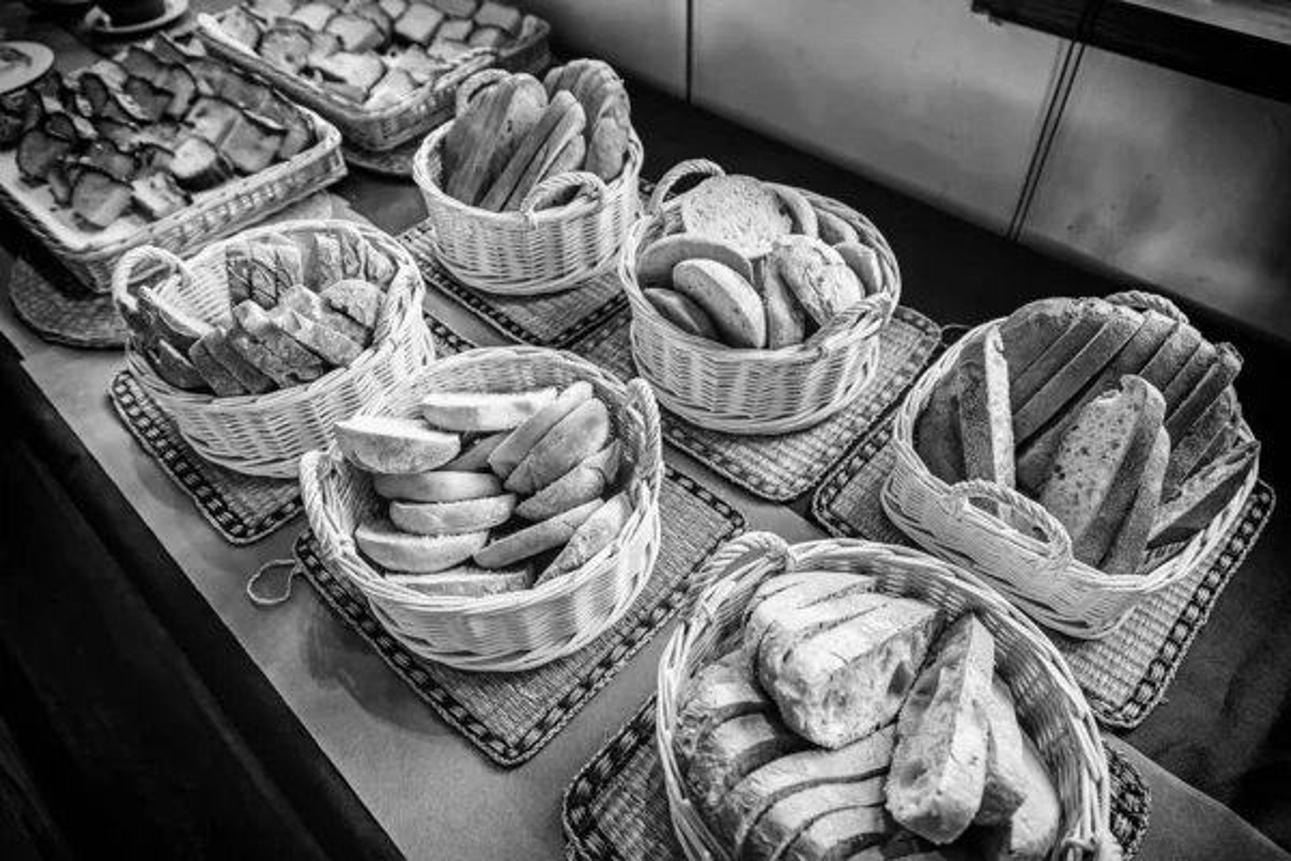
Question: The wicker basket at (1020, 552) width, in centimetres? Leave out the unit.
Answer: 25.5

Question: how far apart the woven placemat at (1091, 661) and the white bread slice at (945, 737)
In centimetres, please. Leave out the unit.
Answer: 25.5

